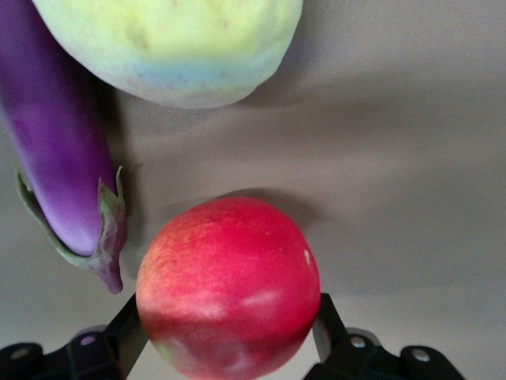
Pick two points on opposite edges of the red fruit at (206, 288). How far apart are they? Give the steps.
Actual span ≈ 7.5 cm
Endpoints: (136, 288), (320, 288)
Span in the image = 320 - 136 = 184 px
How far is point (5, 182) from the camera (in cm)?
17.9
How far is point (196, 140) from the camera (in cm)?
15.4
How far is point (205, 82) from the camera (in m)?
0.08
